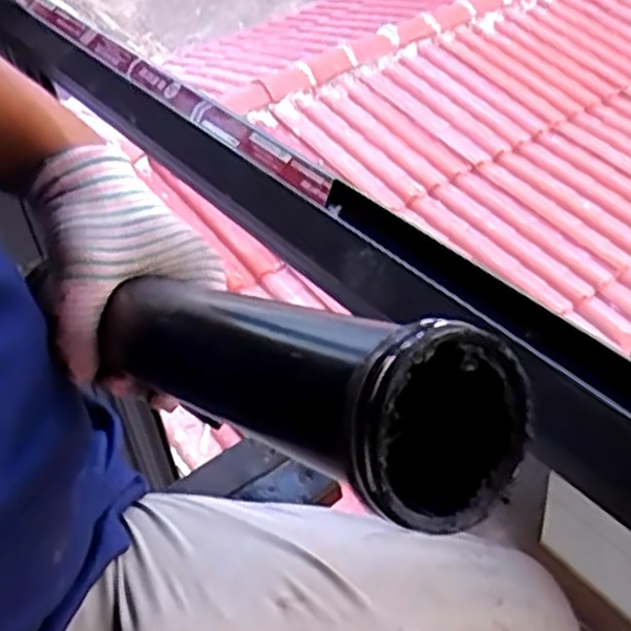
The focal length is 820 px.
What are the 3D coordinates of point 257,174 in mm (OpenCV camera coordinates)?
(-58, -140, 811)

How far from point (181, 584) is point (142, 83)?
71.1 cm

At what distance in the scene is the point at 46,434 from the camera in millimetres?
365

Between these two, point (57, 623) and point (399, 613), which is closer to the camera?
point (57, 623)

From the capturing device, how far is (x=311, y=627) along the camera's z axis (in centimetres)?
44.7

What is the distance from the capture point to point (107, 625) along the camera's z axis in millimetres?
424

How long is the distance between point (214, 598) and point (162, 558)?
0.044m

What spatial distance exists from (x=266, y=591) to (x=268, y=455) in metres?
0.203

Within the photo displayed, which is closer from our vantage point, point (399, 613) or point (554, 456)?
point (399, 613)

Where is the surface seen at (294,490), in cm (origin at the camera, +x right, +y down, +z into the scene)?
(-1.6, 13.3, 63.0)

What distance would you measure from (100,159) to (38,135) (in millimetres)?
37

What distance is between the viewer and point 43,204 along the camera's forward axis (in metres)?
0.427

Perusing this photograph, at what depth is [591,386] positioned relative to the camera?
1.802 feet

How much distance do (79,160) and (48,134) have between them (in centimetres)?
2.4

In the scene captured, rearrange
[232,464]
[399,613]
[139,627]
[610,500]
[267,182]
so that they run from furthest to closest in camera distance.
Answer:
[267,182], [232,464], [610,500], [399,613], [139,627]

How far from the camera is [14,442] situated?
342mm

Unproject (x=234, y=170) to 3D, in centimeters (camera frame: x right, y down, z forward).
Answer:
(-8.3, -15.0, 84.0)

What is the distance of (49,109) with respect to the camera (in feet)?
1.445

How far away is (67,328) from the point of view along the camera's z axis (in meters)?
0.393

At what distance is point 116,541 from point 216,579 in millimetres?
61

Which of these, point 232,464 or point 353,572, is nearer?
point 353,572

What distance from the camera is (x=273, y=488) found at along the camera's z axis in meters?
0.632

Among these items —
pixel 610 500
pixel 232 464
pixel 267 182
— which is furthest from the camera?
pixel 267 182
